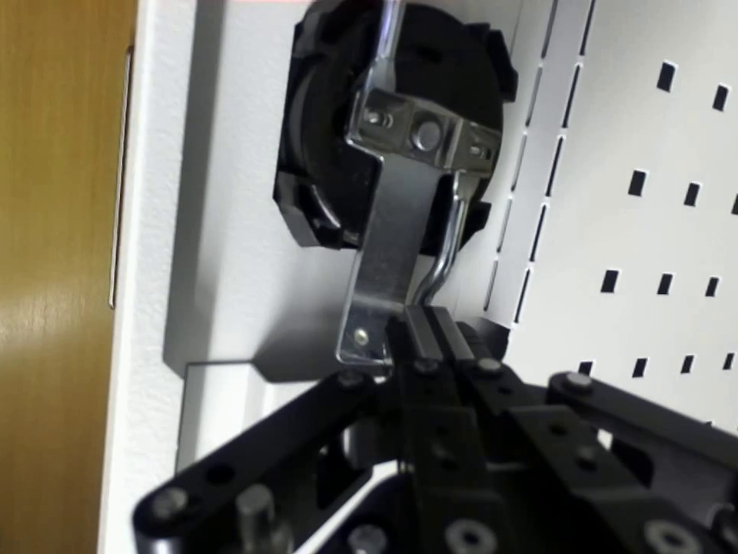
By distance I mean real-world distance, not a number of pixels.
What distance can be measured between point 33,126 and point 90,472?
104.5cm

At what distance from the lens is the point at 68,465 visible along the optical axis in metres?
1.568

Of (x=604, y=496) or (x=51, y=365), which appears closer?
(x=604, y=496)

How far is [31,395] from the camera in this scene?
1.516m

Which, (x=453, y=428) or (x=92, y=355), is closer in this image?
(x=453, y=428)

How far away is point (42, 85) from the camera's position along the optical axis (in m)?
1.360

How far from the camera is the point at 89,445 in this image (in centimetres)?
155.5

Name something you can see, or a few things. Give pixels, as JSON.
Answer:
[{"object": "flat metal bracket", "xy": [387, 245]}]

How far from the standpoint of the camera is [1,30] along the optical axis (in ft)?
4.345

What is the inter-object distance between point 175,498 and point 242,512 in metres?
0.011

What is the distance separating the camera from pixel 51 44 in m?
1.340

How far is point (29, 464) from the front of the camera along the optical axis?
5.124 ft

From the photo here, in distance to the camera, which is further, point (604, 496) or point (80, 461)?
point (80, 461)

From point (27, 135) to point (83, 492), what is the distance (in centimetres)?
109.7

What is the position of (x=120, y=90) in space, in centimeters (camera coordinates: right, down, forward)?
(-67.5, -50.6, 137.2)

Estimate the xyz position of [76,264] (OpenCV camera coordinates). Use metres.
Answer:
(-0.845, -0.037, 1.451)

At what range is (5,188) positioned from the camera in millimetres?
1403

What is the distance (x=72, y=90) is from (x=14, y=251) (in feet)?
1.607
